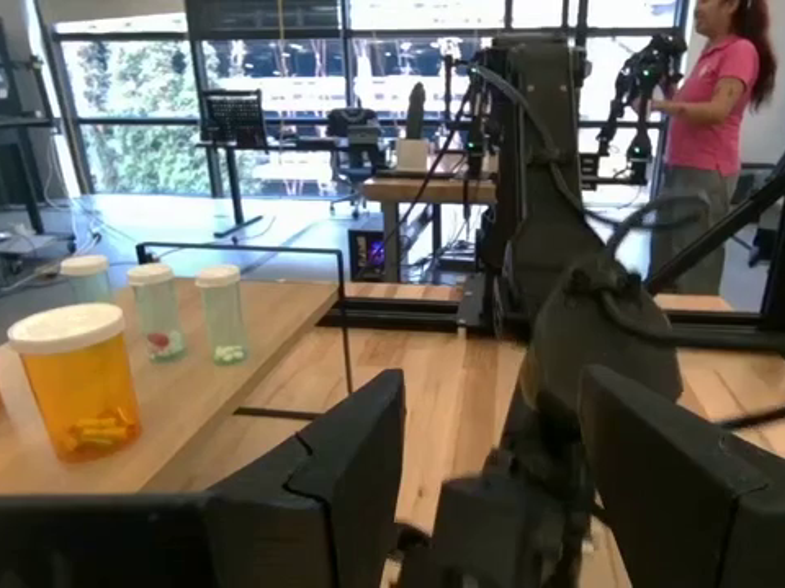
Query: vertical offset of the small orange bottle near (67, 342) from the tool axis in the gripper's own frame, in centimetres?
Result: down 4.2
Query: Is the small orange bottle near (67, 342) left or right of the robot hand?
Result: left
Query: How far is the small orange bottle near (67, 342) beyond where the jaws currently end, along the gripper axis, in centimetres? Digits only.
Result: 11.4
